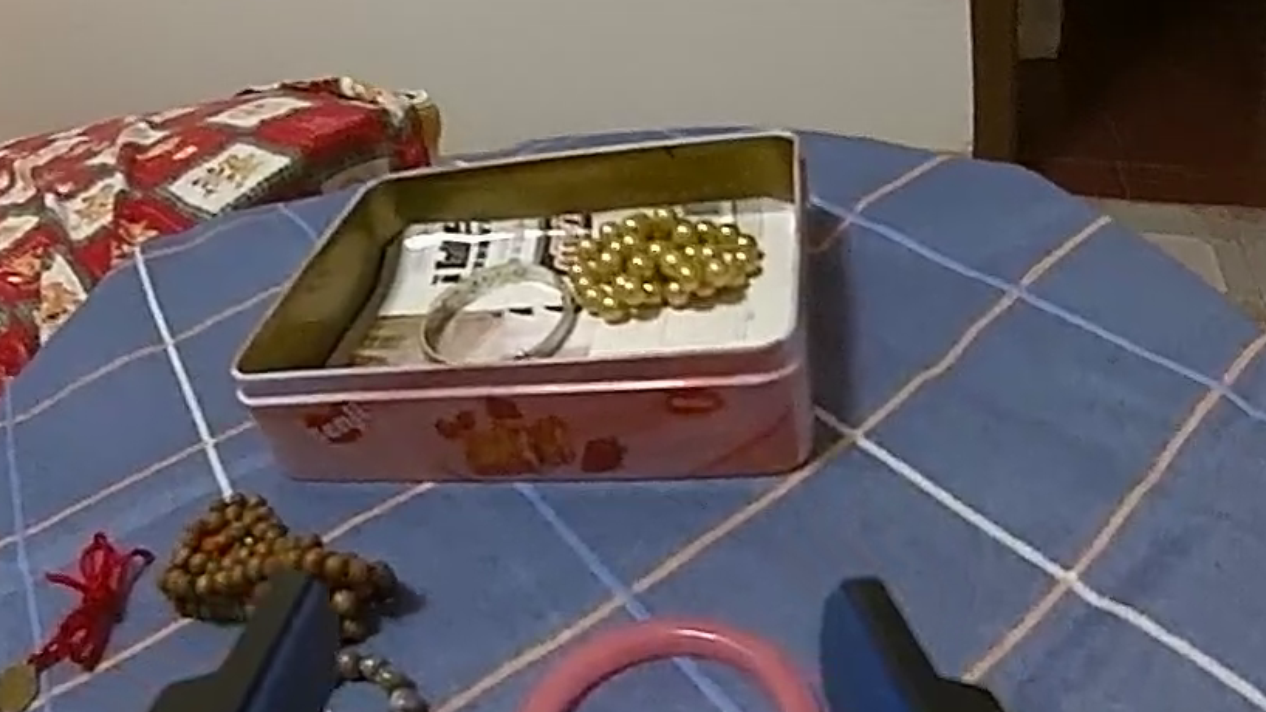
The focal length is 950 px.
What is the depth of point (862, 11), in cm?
134.3
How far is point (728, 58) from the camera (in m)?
1.47
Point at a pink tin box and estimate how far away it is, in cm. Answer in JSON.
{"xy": [344, 395], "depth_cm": 31.2}
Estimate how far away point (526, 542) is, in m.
0.29
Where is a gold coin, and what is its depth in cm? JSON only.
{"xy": [10, 697], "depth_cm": 27.7}
